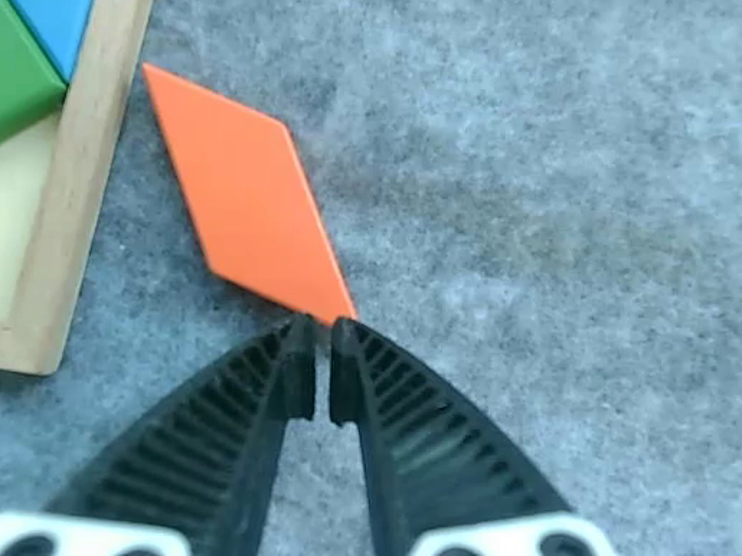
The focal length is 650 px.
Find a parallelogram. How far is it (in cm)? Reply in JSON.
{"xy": [249, 193], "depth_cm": 13.5}
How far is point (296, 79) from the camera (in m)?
0.152
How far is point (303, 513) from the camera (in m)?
0.135
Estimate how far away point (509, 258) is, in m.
0.148
